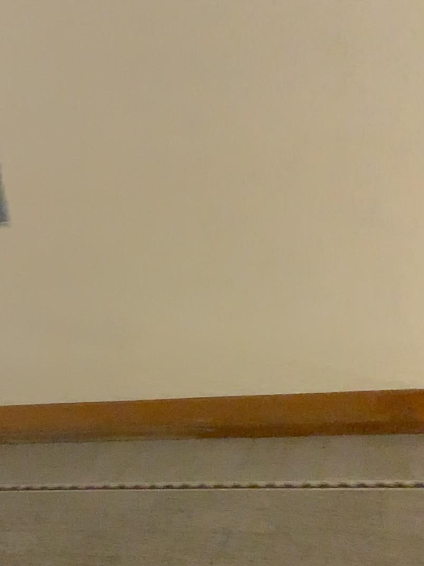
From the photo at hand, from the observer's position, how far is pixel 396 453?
3.94 metres

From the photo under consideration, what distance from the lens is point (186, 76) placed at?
13.6 feet

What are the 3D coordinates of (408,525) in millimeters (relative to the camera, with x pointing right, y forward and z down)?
(758, 3223, 934)

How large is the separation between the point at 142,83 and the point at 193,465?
6.18 ft

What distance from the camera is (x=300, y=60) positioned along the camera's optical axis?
398cm

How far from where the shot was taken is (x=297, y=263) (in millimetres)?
4183

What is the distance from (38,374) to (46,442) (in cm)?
38

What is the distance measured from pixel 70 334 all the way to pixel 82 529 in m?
1.33

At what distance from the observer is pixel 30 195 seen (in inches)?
176

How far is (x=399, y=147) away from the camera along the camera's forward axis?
12.9 ft

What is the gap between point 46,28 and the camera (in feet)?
14.0

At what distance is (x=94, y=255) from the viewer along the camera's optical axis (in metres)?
4.45

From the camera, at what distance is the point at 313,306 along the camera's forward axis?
4209 mm

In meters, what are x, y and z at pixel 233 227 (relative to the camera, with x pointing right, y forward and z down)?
(0.11, 4.23, -0.27)

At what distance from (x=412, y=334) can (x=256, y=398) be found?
85 centimetres

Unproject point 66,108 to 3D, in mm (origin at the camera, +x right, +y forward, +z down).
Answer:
(-738, 4325, -882)
